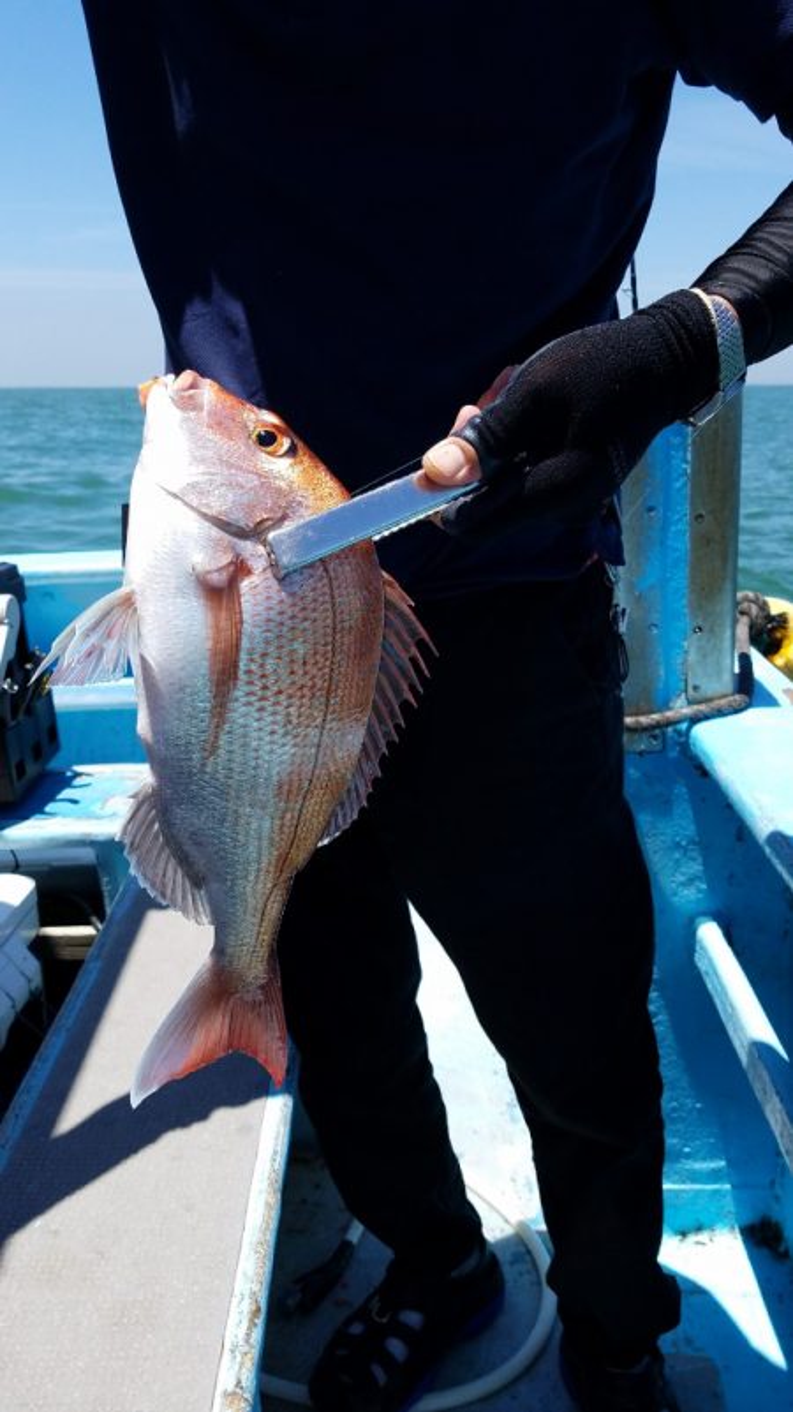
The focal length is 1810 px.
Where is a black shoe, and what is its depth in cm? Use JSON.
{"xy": [617, 1382], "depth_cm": 197.3}
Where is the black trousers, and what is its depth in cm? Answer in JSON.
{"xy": [513, 947], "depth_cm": 181.7}
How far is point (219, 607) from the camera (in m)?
1.494
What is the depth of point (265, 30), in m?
1.578
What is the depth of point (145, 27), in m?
1.644
